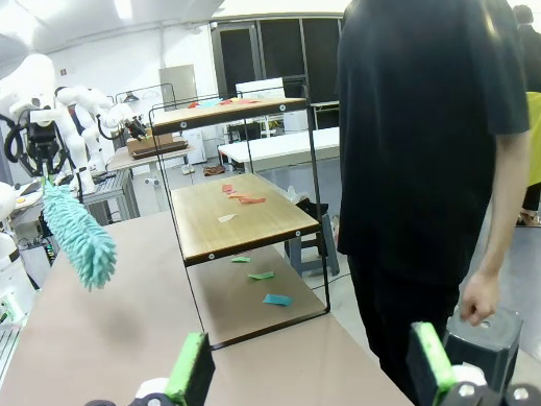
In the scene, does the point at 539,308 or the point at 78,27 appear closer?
the point at 539,308

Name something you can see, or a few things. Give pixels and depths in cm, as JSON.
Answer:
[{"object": "person", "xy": [432, 125], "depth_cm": 56.1}]

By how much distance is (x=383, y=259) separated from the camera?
73.4cm

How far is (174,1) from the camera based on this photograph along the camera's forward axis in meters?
4.61

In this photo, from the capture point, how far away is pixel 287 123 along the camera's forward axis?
223.77 inches

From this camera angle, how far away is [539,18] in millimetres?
3615

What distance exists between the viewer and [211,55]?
6.32 m

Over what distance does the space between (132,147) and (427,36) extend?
2.43m

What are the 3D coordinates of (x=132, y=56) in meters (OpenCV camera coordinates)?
(-2.372, -2.518, 5.824)

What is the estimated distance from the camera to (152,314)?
659 mm

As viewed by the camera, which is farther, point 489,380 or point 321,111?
point 321,111

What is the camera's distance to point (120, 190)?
2402mm

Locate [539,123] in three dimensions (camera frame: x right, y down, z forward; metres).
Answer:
(1.765, -0.564, 1.996)

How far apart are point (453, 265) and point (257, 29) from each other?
22.151 feet

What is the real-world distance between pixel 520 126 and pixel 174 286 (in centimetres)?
70.2

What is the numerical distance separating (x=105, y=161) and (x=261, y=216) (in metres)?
2.83

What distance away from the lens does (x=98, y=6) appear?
158.08 inches

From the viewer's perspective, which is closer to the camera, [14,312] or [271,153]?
[14,312]
